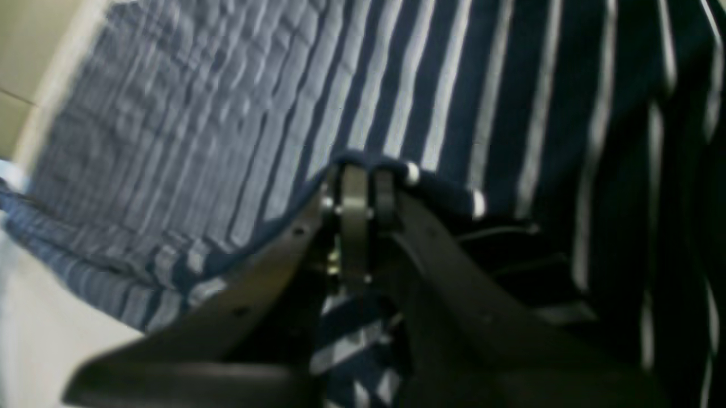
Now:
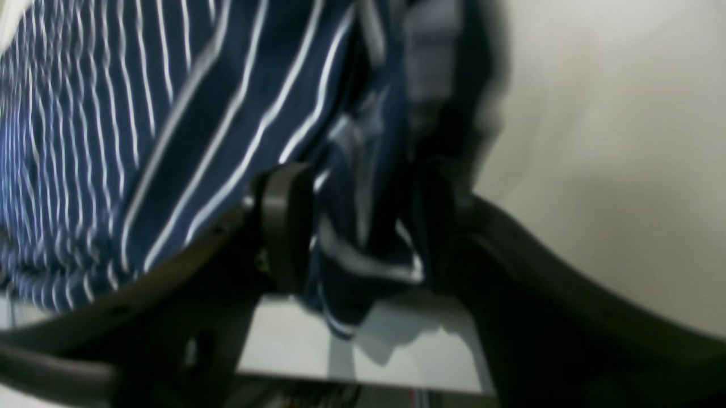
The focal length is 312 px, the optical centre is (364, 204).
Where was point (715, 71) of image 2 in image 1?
out of view
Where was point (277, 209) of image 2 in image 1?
moved
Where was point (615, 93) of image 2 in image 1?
out of view
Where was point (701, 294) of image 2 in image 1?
out of view
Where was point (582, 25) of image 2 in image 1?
out of view
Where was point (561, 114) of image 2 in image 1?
out of view
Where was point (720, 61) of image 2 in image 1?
out of view
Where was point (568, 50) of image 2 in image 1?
out of view
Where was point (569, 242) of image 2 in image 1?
out of view
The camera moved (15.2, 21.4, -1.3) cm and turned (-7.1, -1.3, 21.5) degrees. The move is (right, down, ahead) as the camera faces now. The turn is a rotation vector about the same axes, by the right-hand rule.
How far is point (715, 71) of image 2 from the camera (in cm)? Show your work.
Match in image 1: out of view, so can't triangulate
Estimated depth ≈ 9.2 cm
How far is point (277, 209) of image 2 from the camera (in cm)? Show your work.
Match in image 1: it moved, so can't triangulate
Estimated depth ≈ 8.3 cm
